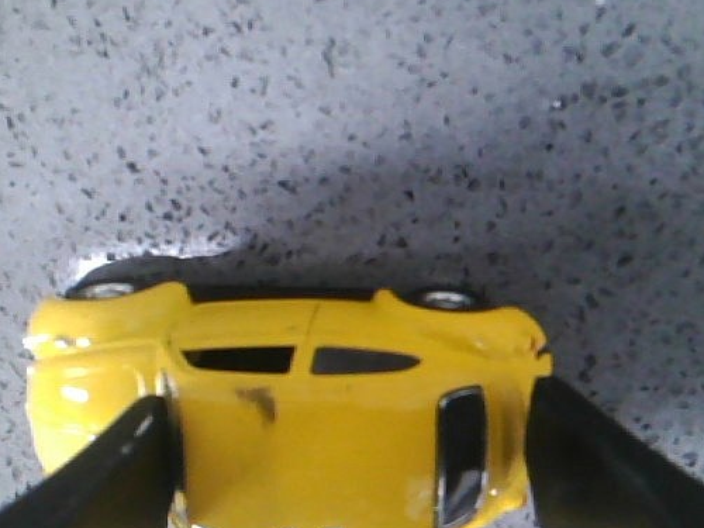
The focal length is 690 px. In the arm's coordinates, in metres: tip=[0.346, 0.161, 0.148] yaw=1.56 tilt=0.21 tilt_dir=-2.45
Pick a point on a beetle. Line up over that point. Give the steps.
Beetle: pixel (321, 456)
Going straight down, the gripper lands at: (361, 440)
Error right in the picture ≈ -0.005 m
Error up in the picture ≈ 0.002 m
Picture right, in the arm's axes = (cos(yaw), sin(yaw)) = (cos(1.56), sin(1.56)) = (0.011, 1.000)
Picture up, in the arm's axes = (-sin(yaw), cos(yaw)) = (-1.000, 0.011)
Move = error right × picture right + error up × picture up = -0.005 × (0.011, 1.000) + 0.002 × (-1.000, 0.011) = (-0.002, -0.005) m
Target = tip + move = (0.346, 0.161) + (-0.002, -0.005) = (0.344, 0.156) m
Distance to move = √((-0.002)² + (-0.005)²) = 0.005 m
Lined up already (within 0.02 m)? 0.005 < 0.02, so yes
